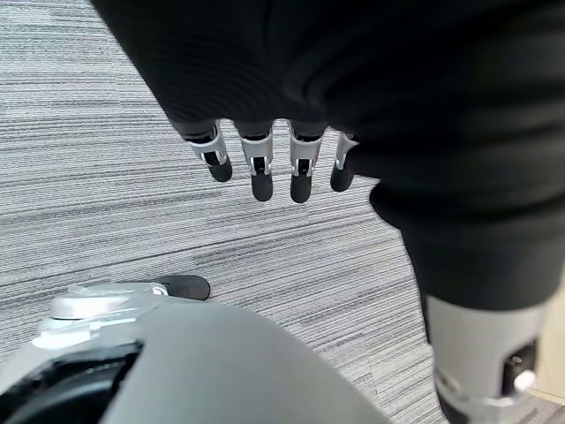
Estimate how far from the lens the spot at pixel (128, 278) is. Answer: 0.494 metres
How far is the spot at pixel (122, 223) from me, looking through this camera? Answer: 0.492 metres
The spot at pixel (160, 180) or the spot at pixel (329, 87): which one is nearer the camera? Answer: The spot at pixel (329, 87)
